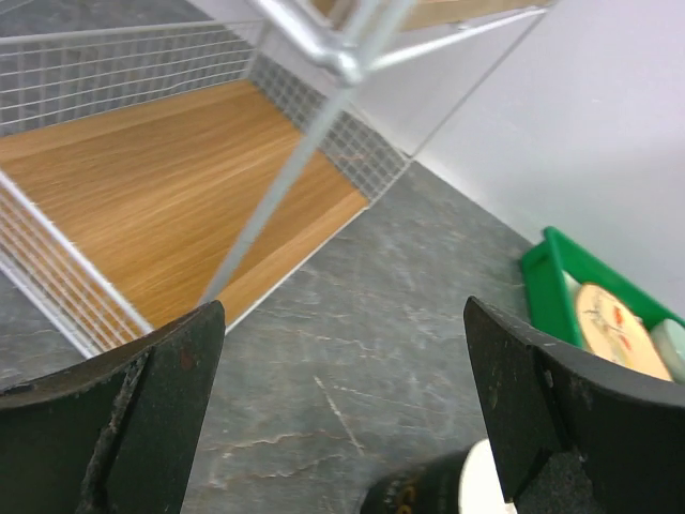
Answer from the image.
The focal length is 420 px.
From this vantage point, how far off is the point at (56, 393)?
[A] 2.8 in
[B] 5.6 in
[A]
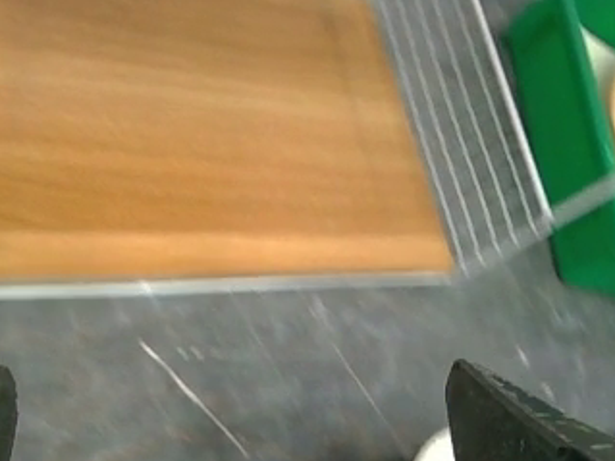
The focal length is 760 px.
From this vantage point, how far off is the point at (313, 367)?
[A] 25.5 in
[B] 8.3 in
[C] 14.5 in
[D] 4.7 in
[C]
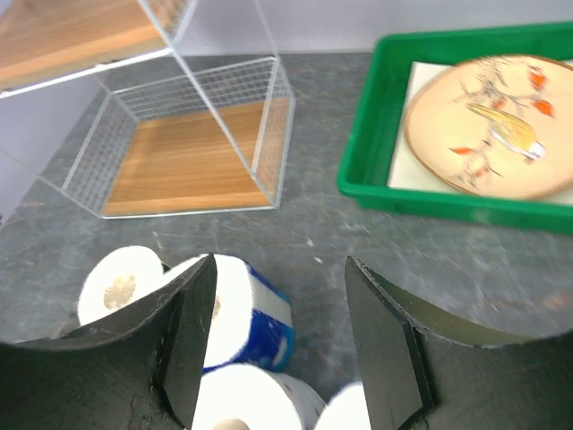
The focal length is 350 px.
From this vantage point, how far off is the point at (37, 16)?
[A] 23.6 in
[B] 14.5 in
[B]
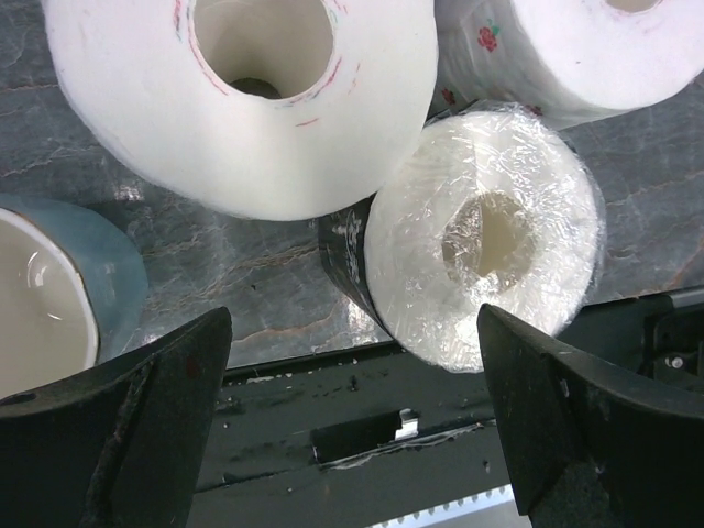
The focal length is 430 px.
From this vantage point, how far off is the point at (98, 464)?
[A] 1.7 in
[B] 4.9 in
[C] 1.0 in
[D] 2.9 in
[D]
